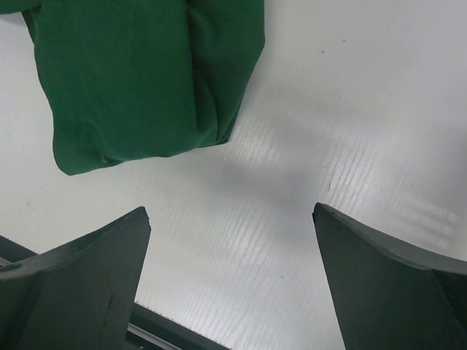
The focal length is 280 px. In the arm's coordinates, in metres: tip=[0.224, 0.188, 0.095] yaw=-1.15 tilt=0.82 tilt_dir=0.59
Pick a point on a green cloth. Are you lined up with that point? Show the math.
Green cloth: pixel (144, 78)
Where the gripper would land if lowered vertically: (252, 191)
Gap right in the picture ≈ -0.062 m
Gap up in the picture ≈ 0.078 m
Picture right, in the arm's axes = (cos(yaw), sin(yaw)) = (cos(-1.15), sin(-1.15)) = (0.408, -0.913)
Picture up, in the arm's axes = (-sin(yaw), cos(yaw)) = (0.913, 0.408)
Move = gap right × picture right + gap up × picture up = -0.062 × (0.408, -0.913) + 0.078 × (0.913, 0.408) = (0.046, 0.088) m
New position = tip + move = (0.224, 0.188) + (0.046, 0.088) = (0.270, 0.276) m
Distance to move = √(0.046² + 0.088²) = 0.099 m
Lined up (within 0.02 m)? 0.099 ≥ 0.02, so no
